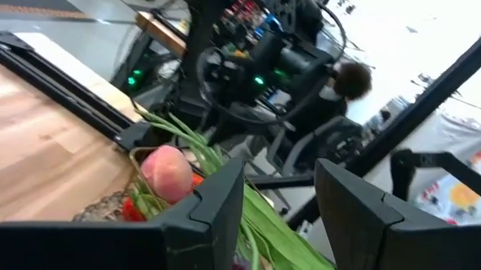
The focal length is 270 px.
Horizontally speaking, is the peach at <167, 172> right of the tool tip? Return a boolean.
False
Report the depth value at the peach at <167, 172>. Use centimeters. Reply in plain English.
The peach at <167, 172> lies at roughly 35.6 cm from the camera.
What is the up/down distance the TCP must travel in the tool frame to align with the peach at <167, 172> (centimeters)? Reply in plain English.
The TCP, moving up or down in the tool frame to center on the peach at <167, 172>, needs to go 12.6 cm down.
